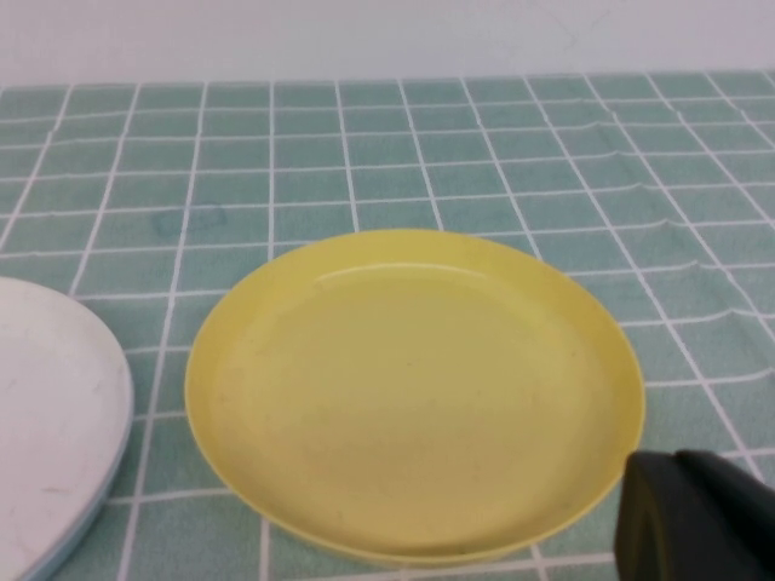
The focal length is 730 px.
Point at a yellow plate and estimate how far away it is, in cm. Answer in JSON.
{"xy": [412, 386], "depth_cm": 32.2}
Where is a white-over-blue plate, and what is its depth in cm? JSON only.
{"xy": [50, 423], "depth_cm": 30.3}
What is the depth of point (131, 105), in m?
0.490
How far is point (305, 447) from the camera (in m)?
0.295
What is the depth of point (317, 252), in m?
0.373
